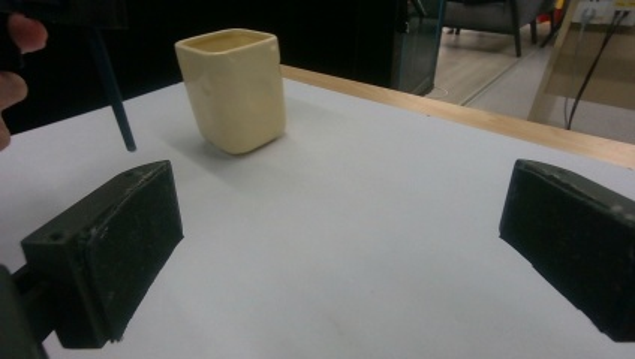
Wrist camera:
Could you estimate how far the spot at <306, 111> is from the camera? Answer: ~44 centimeters
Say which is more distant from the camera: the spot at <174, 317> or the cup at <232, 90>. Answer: the cup at <232, 90>
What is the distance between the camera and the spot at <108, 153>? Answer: ~37 centimeters
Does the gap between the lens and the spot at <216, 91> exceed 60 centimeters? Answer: no
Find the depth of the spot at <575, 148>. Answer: ~37 centimeters
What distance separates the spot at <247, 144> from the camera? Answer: ~35 centimeters
